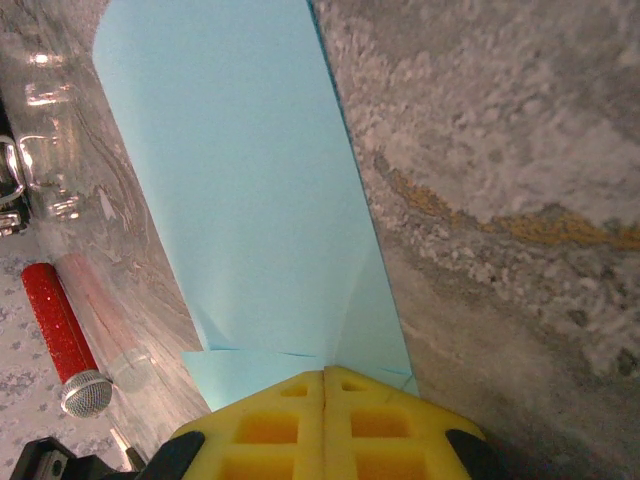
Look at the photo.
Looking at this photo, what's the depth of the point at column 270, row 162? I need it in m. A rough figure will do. roughly 0.08 meters
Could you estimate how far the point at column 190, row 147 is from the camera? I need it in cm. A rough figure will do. roughly 11 centimeters
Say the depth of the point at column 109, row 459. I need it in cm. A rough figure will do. roughly 70 centimeters
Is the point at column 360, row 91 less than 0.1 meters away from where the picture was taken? yes
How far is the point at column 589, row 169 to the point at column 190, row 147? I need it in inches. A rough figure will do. roughly 4 inches
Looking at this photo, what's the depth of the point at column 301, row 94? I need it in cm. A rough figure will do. roughly 7 centimeters
